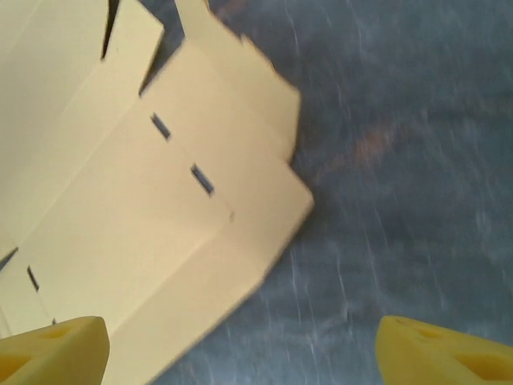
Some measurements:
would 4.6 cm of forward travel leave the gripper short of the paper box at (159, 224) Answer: yep
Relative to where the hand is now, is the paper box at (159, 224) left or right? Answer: left
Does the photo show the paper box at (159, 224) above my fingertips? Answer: yep
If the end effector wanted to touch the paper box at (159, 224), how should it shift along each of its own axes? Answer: 4.7 cm to the left, then 2.4 cm down, then 10.2 cm forward
